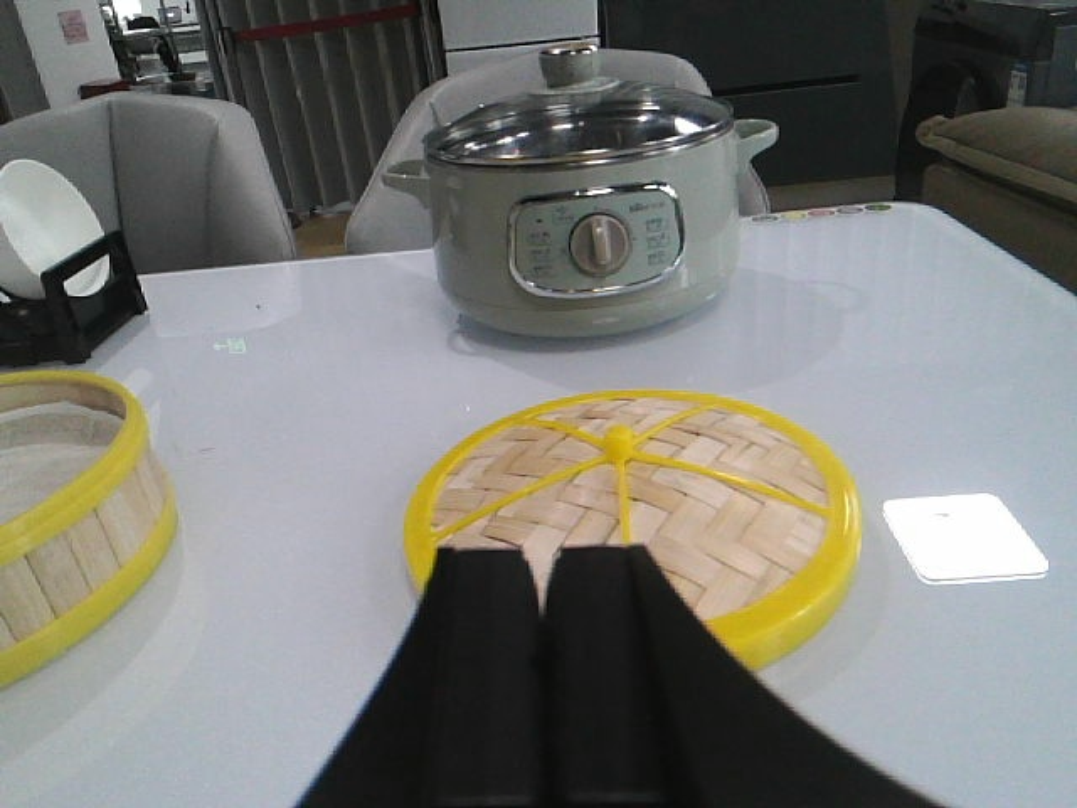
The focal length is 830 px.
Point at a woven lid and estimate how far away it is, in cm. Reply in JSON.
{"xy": [737, 500], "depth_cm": 37.7}
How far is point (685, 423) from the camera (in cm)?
43.8
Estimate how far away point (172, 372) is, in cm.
65.6
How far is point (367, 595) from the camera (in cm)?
39.2
